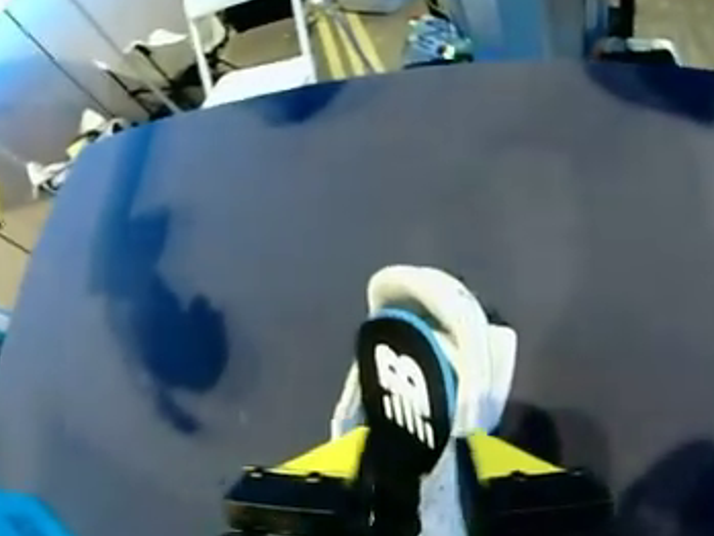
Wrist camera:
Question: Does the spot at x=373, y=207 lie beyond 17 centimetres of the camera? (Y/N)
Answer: Y

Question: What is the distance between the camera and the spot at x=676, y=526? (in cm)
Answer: 19.2 centimetres

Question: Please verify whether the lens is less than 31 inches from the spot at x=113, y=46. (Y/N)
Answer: N

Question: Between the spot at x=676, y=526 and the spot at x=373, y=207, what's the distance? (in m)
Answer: 0.366 metres

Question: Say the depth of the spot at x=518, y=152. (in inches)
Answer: 14.2 inches

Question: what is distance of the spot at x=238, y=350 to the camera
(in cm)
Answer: 39.5 centimetres

